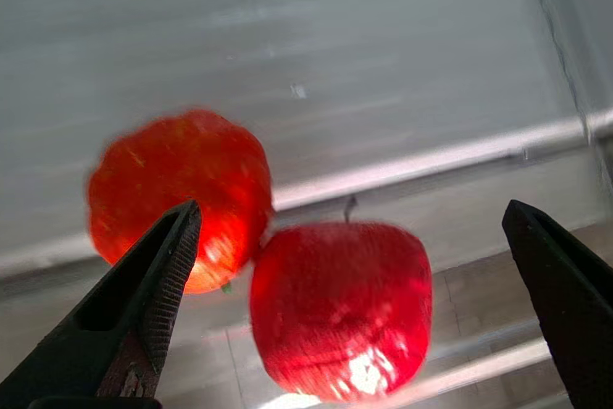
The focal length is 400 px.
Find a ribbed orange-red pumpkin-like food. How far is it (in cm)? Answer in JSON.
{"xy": [177, 185], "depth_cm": 15.3}
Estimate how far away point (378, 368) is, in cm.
14.0
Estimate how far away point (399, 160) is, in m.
0.252
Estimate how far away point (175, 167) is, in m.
0.155
